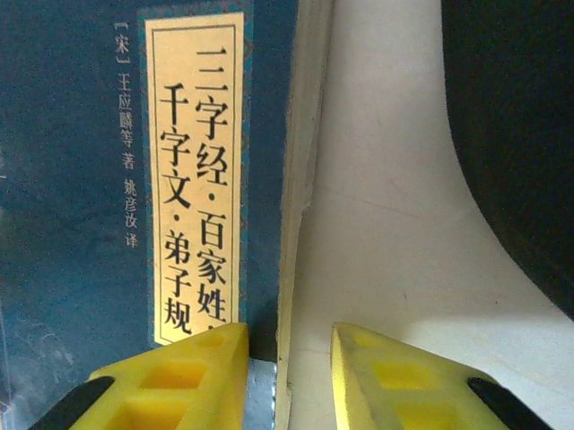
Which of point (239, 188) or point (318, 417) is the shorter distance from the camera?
point (239, 188)

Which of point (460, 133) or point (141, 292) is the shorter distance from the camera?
point (460, 133)

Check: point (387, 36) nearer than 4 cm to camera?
Nope.

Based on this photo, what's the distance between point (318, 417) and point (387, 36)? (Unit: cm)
10.7

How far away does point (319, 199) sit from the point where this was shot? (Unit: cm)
9.3

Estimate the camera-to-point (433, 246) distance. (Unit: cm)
8.5

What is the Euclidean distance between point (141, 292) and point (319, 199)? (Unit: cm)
6.1

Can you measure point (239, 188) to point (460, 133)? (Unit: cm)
5.1

